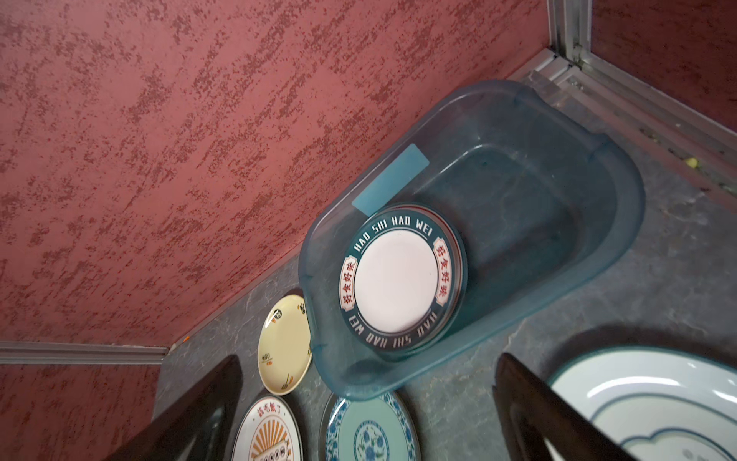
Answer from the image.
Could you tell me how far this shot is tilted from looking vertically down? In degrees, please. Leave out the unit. 42
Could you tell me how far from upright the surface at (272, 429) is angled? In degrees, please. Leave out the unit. 90
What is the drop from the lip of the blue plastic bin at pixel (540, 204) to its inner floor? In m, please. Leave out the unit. 0.085
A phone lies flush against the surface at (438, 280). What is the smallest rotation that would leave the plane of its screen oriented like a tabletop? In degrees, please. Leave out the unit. 19
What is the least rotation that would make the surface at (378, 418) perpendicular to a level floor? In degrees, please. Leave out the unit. 88
